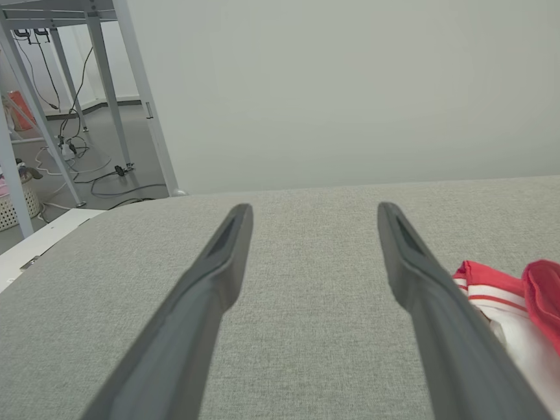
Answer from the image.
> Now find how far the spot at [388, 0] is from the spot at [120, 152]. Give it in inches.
Roughly 69.2 inches
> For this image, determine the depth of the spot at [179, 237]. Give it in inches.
Roughly 15.6 inches
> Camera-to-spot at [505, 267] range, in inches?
Roughly 11.1 inches
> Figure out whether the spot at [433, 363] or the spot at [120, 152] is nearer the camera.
The spot at [433, 363]
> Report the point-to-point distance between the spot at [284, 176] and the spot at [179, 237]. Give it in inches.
Roughly 14.9 inches
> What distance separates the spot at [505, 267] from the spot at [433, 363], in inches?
Roughly 11.1 inches
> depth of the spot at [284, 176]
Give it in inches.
Roughly 28.8 inches
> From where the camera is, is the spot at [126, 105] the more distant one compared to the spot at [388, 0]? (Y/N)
Y
